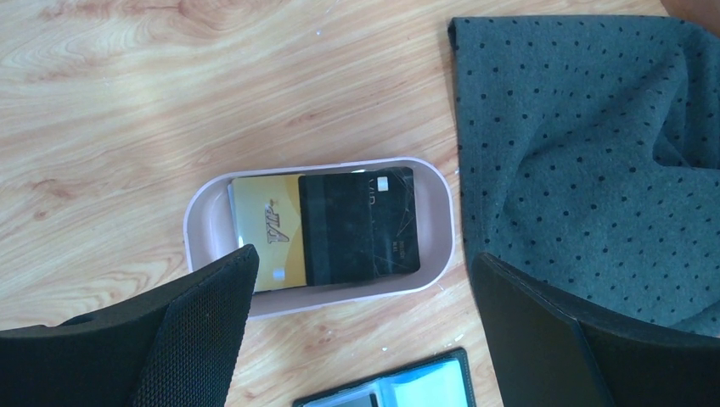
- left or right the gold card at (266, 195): Left.
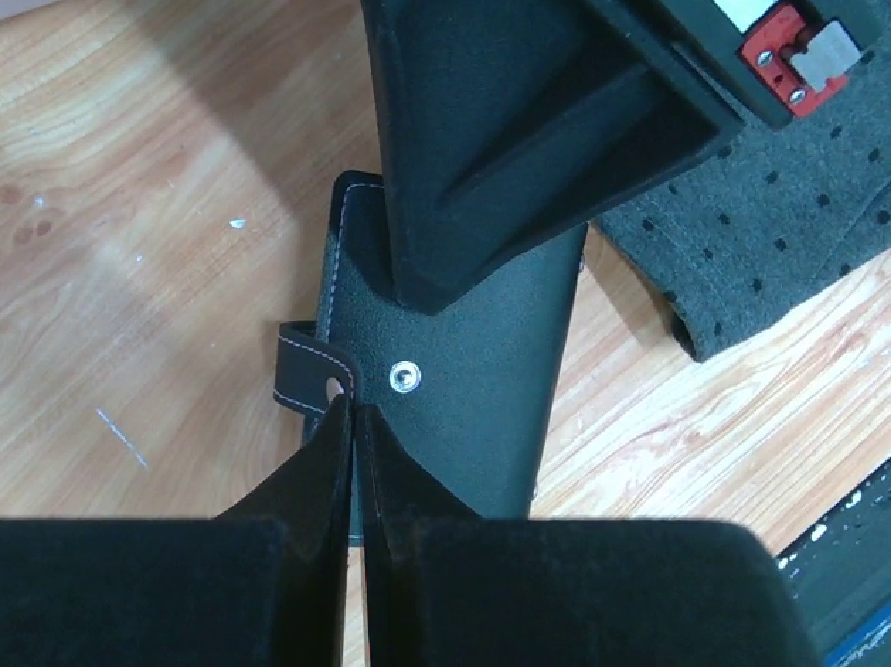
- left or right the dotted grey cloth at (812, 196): Right.
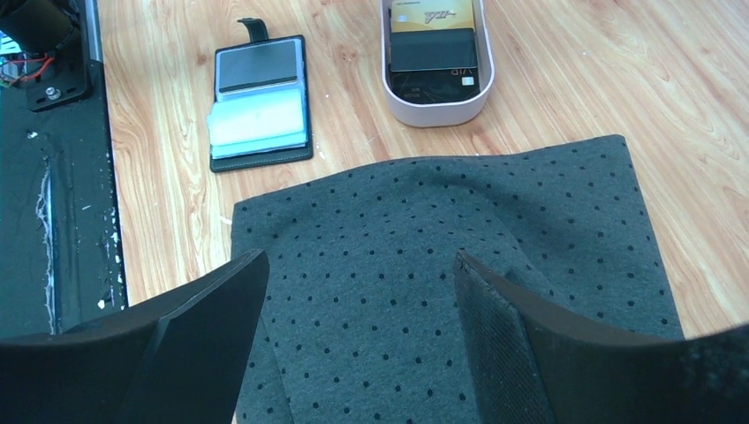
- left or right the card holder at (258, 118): Left.
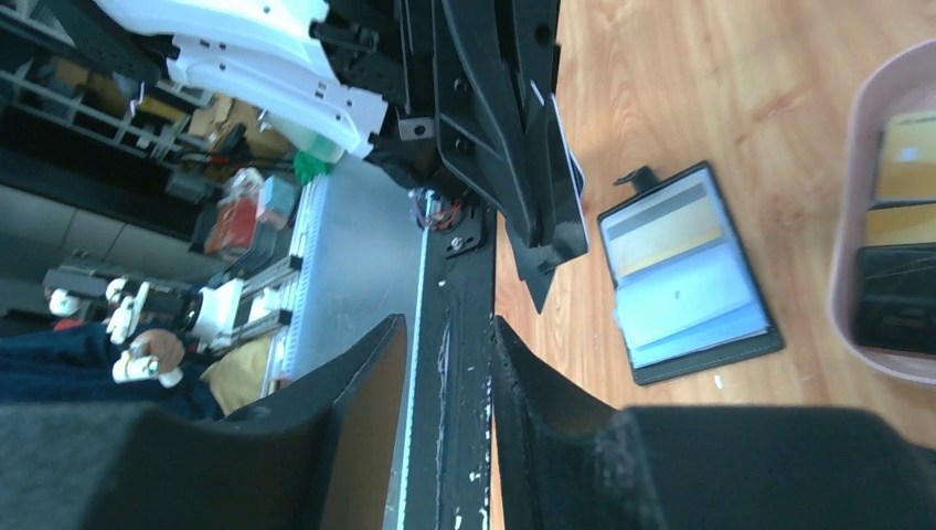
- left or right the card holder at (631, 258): Right.
